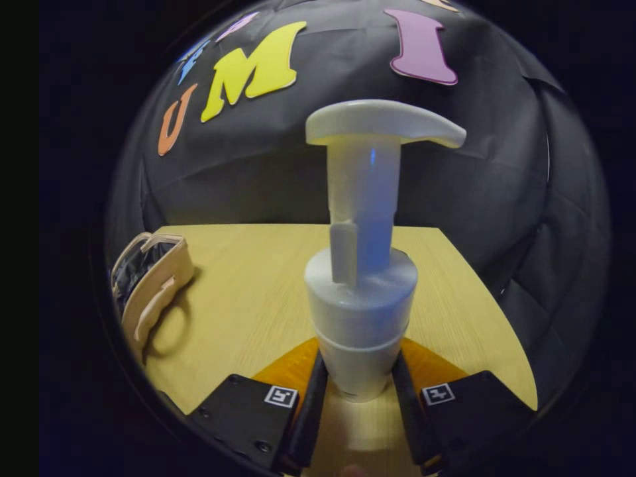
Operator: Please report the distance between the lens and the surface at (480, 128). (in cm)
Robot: roughly 33 centimeters
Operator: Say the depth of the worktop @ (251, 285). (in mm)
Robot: roughly 315 millimeters
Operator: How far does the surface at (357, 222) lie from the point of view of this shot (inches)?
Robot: roughly 3 inches
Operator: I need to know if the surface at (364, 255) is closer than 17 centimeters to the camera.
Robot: yes
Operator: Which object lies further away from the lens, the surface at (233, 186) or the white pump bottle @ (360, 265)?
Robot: the surface at (233, 186)
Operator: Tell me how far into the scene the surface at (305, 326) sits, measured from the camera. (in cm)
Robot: roughly 24 centimeters
